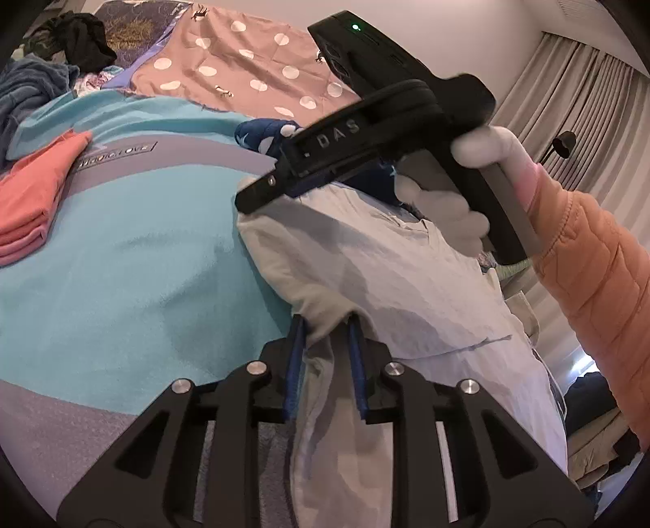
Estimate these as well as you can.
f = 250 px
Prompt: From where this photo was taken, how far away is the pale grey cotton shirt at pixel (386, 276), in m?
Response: 0.236 m

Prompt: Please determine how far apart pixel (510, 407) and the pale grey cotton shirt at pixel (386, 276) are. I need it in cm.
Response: 21.1 cm

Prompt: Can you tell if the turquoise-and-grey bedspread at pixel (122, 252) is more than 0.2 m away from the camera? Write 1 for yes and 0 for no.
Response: 0

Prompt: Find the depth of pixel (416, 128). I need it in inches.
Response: 3.7 in

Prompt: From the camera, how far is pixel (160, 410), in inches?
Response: 2.2 in

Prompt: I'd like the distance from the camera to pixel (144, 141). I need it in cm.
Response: 27.7 cm

